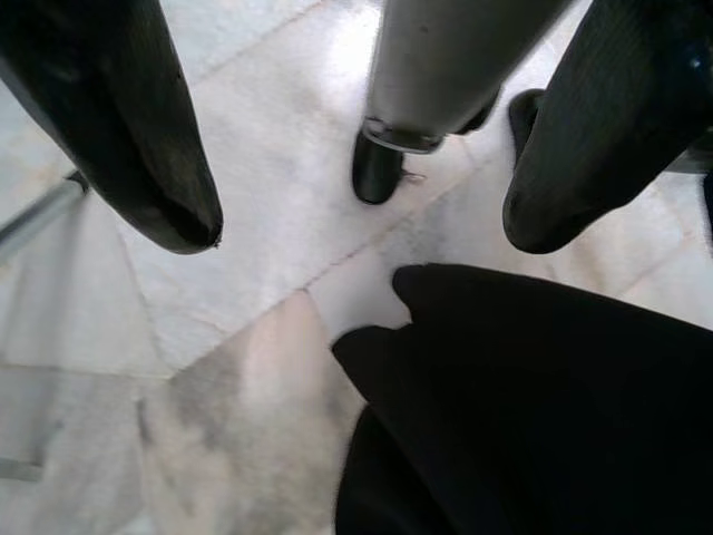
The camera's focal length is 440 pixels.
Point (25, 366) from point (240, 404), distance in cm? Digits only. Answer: 30.2
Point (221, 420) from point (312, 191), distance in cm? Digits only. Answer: 34.5
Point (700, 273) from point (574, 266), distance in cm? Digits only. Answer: 18.5
